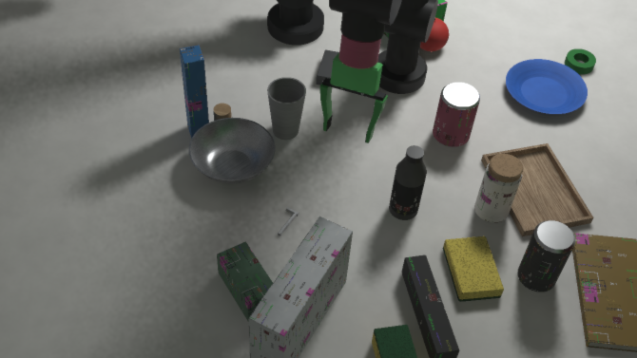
distance camera the spot at [541, 104]
Measure in feet. A rough figure will do. Answer in a sentence. -> Relative to the camera, the spot at [541, 104] sits at a depth of 6 feet.
Looking at this photo, what's the depth of the box @ [194, 87]? Measure in feet. A rough figure will do. Answer in a sentence. -> From the lens, the box @ [194, 87] is about 5 feet away.
need distance the sponge @ [472, 269] to the box @ [194, 87]
Measure in feet. A rough figure will do. Answer in a sentence. -> The 3D distance between the sponge @ [472, 269] and the box @ [194, 87] comes to 2 feet.
Depth to the bowl @ [232, 150], please. Measure in feet. A rough figure will do. Answer in a sentence. -> In camera coordinates, the bowl @ [232, 150] has a depth of 5 feet.
does the bottle @ [408, 184] sit further than 1.9 feet away from the lens -> yes
For this photo, is the spot at [621, 331] or the spot at [374, 162] closer to the camera? Answer in a sentence. -> Of the spot at [374, 162] and the spot at [621, 331], the one nearer the lens is the spot at [621, 331].
What's the spatial distance between the spot at [524, 80] and the bowl @ [232, 150]? Measure in feet. A rough figure will do. Answer in a sentence. -> The direct distance between the spot at [524, 80] and the bowl @ [232, 150] works out to 2 feet.
